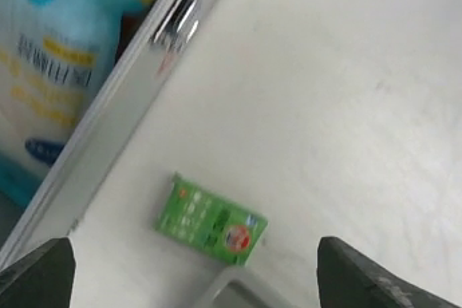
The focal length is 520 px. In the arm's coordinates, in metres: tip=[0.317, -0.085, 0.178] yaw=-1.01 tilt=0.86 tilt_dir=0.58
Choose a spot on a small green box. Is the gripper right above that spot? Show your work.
Small green box: pixel (213, 220)
Where the gripper would land: (202, 210)
Gap right in the image: about 0.006 m
Gap up in the image: about -0.006 m
Image right, in the arm's axes = (cos(yaw), sin(yaw)) = (cos(-1.01), sin(-1.01)) = (0.532, -0.847)
Image up, in the arm's axes = (-sin(yaw), cos(yaw)) = (0.847, 0.532)
Move = gap right * image right + gap up * image up = 0.006 * (0.532, -0.847) + (-0.006) * (0.847, 0.532) = (-0.002, -0.008) m
New position = tip + move = (0.317, -0.085) + (-0.002, -0.008) = (0.315, -0.093) m
Length of the move = sqrt((-0.002)^2 + (-0.008)^2) = 0.008 m
Lined up (within 0.02 m)? 0.008 < 0.02, so yes
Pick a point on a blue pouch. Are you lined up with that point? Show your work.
Blue pouch: pixel (49, 36)
Where the gripper would land: (202, 210)
Gap right in the image: about -0.070 m
Gap up in the image: about 0.084 m
Image right, in the arm's axes = (cos(yaw), sin(yaw)) = (cos(-1.01), sin(-1.01)) = (0.532, -0.847)
Image up, in the arm's axes = (-sin(yaw), cos(yaw)) = (0.847, 0.532)
Move = gap right * image right + gap up * image up = -0.070 * (0.532, -0.847) + 0.084 * (0.847, 0.532) = (0.034, 0.104) m
New position = tip + move = (0.317, -0.085) + (0.034, 0.104) = (0.351, 0.019) m
Length of the move = sqrt(0.034^2 + 0.104^2) = 0.109 m
Lined up (within 0.02 m)? 0.109 >= 0.02, so no
